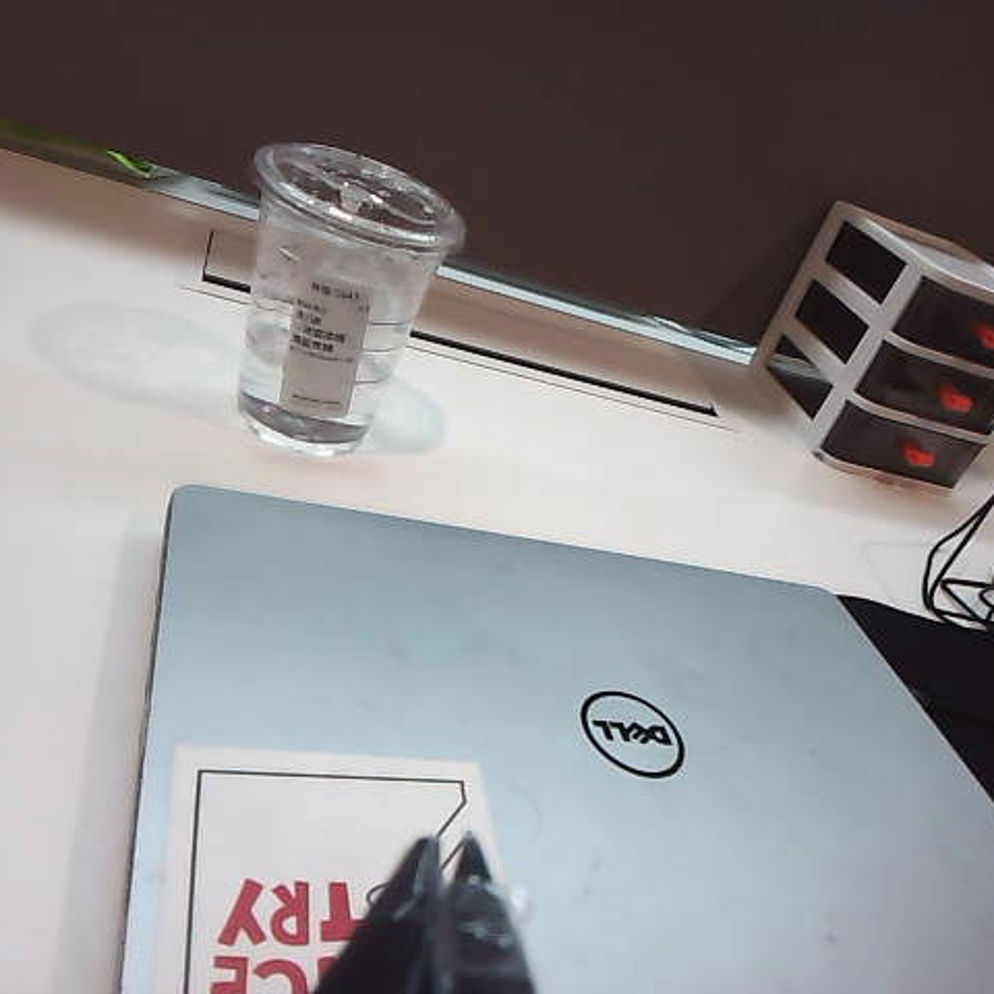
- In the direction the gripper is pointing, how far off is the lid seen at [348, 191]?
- 35 cm
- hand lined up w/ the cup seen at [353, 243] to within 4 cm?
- no
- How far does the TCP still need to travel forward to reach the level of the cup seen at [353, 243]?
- 32 cm
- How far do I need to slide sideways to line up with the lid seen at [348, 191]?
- left 8 cm
